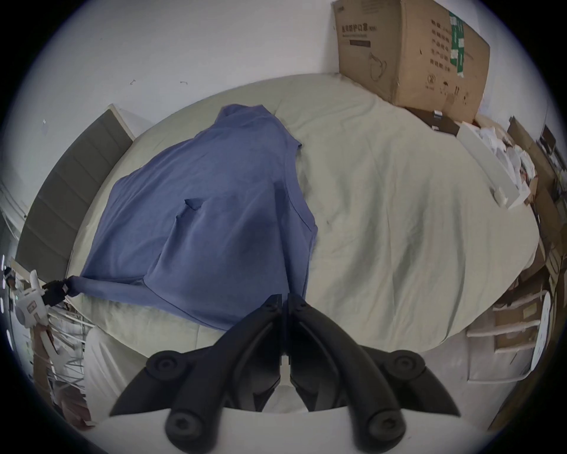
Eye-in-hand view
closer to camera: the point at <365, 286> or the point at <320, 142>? The point at <365, 286>
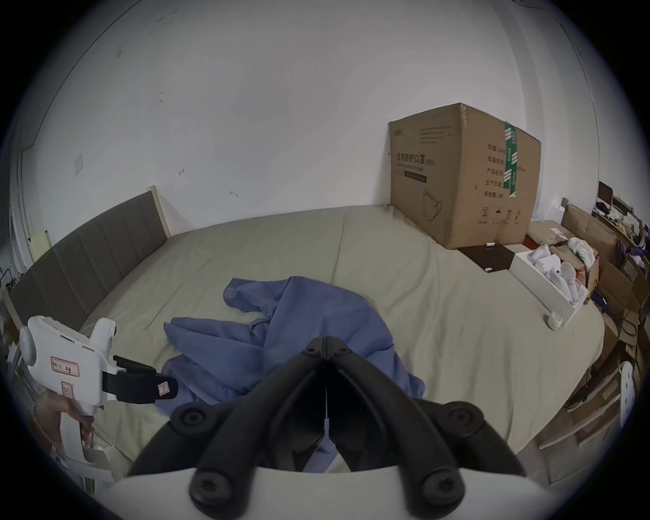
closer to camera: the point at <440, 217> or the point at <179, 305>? The point at <179, 305>
